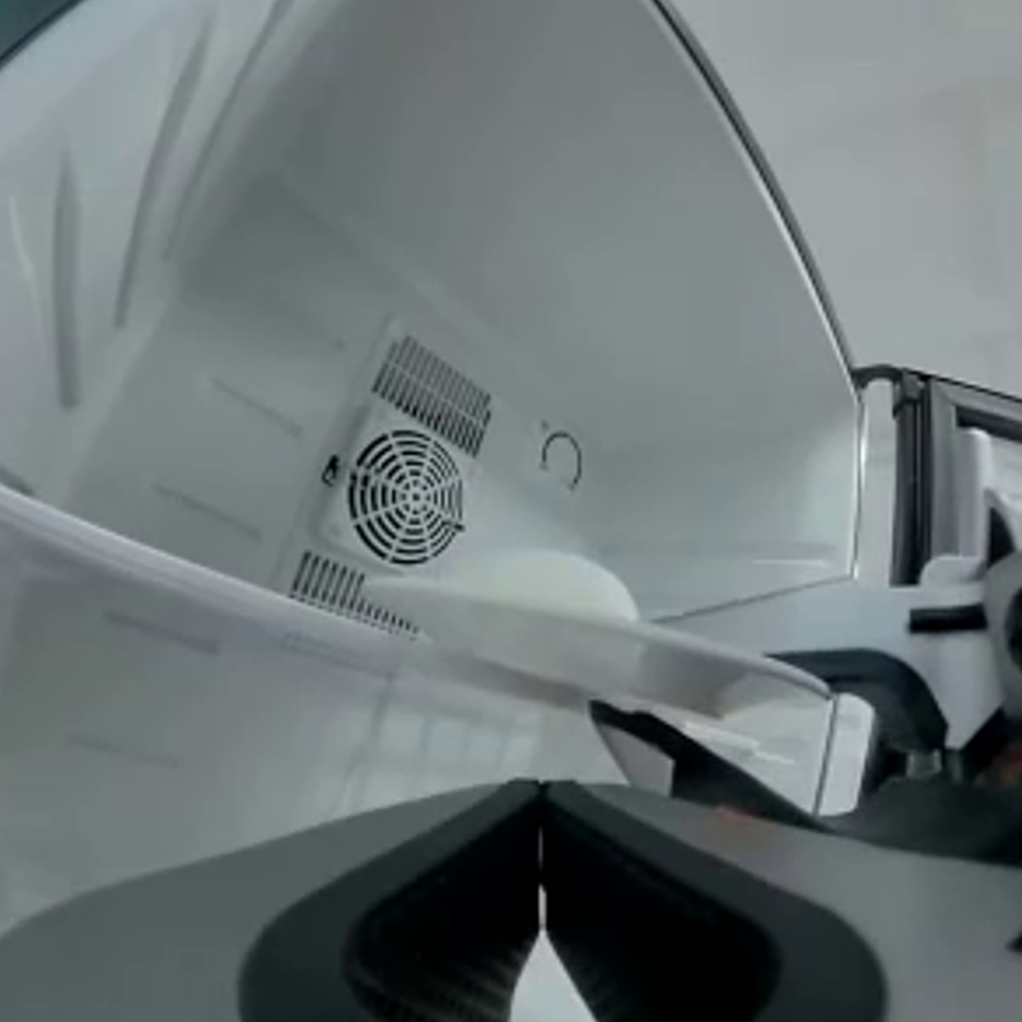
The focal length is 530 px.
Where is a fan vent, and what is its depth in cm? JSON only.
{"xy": [418, 379], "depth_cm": 32.2}
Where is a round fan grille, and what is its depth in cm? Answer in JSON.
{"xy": [400, 498], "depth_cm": 30.5}
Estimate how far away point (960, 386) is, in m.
0.289
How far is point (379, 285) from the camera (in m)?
0.299
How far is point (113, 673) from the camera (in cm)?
20.4
